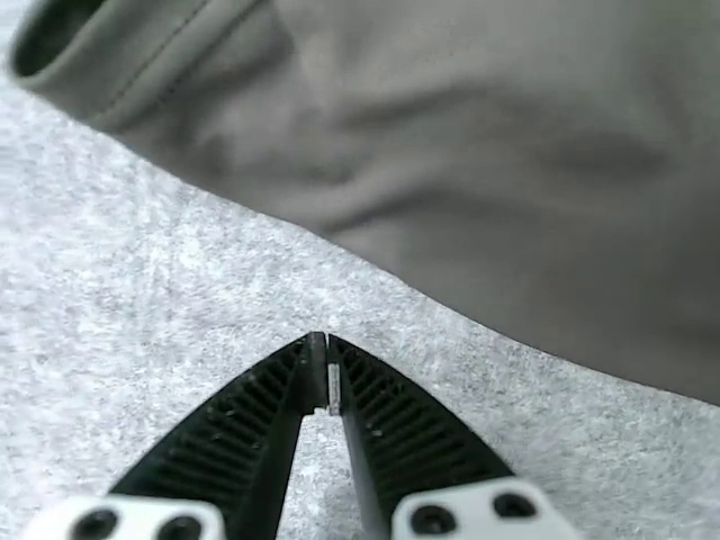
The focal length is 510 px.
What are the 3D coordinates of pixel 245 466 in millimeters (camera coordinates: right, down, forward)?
(-17, 34, 86)

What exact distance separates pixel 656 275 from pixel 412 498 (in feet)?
0.411

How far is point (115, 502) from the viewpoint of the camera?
0.242 ft

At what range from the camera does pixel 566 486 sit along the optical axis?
0.647 feet

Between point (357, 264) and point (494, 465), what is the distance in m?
0.088

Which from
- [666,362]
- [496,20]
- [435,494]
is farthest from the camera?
[666,362]

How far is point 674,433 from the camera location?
18.9cm

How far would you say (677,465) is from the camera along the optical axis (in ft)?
0.639

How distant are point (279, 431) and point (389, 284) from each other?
0.076 metres

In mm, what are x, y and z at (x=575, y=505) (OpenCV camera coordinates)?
(89, 94, 201)

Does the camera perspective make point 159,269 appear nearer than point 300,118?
No

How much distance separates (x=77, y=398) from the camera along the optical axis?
0.186 metres

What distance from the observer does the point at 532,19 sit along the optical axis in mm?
130

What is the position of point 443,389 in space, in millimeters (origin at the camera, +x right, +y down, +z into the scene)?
(34, 45, 182)

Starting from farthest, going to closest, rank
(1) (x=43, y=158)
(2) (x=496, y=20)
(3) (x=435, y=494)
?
(1) (x=43, y=158)
(2) (x=496, y=20)
(3) (x=435, y=494)

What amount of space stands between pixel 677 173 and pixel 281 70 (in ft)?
0.374

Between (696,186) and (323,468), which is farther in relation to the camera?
(323,468)

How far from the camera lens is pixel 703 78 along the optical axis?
13.5 centimetres

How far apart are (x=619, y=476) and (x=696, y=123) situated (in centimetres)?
13.2

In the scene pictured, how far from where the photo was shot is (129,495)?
78mm

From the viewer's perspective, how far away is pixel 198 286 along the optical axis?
16.8cm

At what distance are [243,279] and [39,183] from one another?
6.7 centimetres

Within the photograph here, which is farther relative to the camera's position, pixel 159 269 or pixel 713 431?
pixel 713 431
